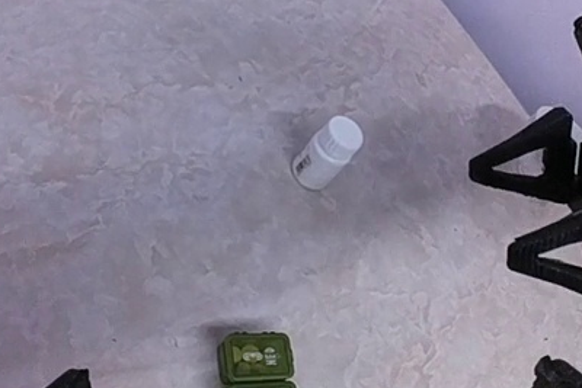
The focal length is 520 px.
The white bottle seen at [328, 153] appears at a camera distance of 37 centimetres.
A grasp on the white bottle seen at [328, 153] requires a jaw opening of about 3 centimetres.
The length of the white bottle seen at [328, 153] is about 7 centimetres.
